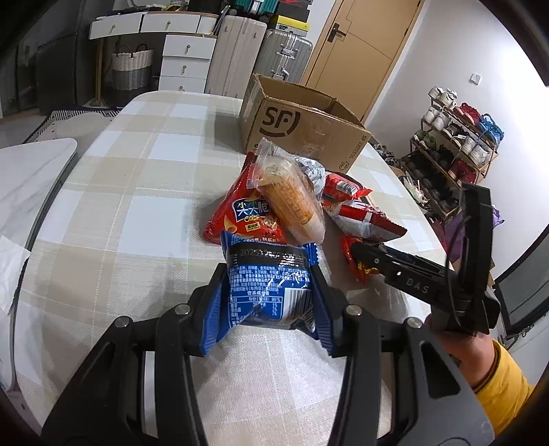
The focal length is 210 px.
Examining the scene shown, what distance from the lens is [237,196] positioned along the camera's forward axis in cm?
20.2

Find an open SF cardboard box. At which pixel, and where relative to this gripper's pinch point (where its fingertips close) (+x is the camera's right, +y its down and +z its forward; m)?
[301, 130], offset (0.055, -0.184, 0.209)

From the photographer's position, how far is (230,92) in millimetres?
1628

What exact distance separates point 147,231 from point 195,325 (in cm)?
18.3

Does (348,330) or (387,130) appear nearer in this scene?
(348,330)

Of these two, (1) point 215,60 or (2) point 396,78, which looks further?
(2) point 396,78

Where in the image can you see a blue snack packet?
(269,288)

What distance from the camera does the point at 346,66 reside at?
2026 mm

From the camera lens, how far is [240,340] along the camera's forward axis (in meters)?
0.167

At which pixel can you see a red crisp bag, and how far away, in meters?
(247, 216), 0.195 meters

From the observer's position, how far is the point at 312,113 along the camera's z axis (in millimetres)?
315

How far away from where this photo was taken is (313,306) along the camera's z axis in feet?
0.314

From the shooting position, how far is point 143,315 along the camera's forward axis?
0.496ft

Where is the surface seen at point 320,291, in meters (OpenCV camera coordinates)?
(0.023, 0.034, 0.091)

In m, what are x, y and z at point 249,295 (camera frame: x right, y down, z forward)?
(-0.010, 0.036, 0.093)

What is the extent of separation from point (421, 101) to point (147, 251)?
3055 mm

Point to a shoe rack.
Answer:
(456, 137)

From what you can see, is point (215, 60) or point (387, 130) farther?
point (387, 130)

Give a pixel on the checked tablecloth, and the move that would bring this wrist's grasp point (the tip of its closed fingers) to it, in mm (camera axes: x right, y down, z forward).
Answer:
(144, 192), offset (-167, -68, 113)

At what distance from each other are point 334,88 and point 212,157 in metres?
2.656

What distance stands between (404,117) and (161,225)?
3.077m

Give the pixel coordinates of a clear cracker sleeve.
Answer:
(291,199)

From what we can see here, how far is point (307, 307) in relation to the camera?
98mm
